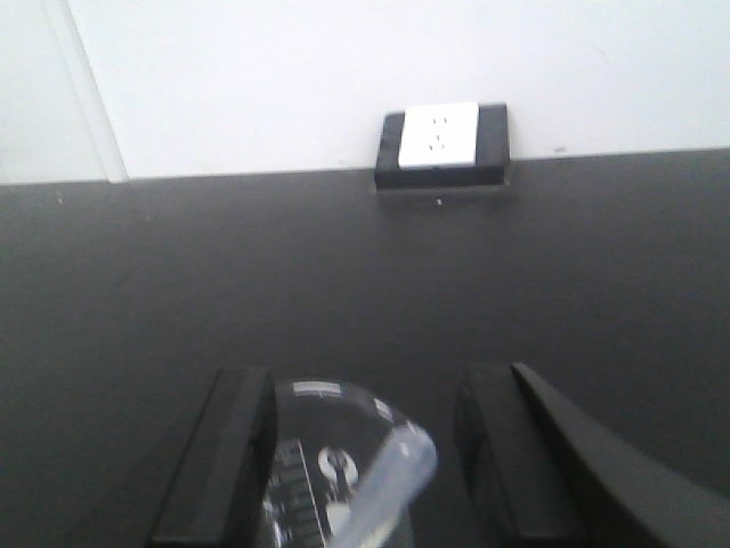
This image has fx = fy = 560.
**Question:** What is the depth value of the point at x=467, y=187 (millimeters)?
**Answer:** 608

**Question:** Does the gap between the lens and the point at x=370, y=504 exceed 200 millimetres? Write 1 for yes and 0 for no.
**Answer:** 0

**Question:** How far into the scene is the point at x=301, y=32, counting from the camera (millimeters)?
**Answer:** 674

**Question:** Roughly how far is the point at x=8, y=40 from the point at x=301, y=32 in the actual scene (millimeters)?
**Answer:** 442

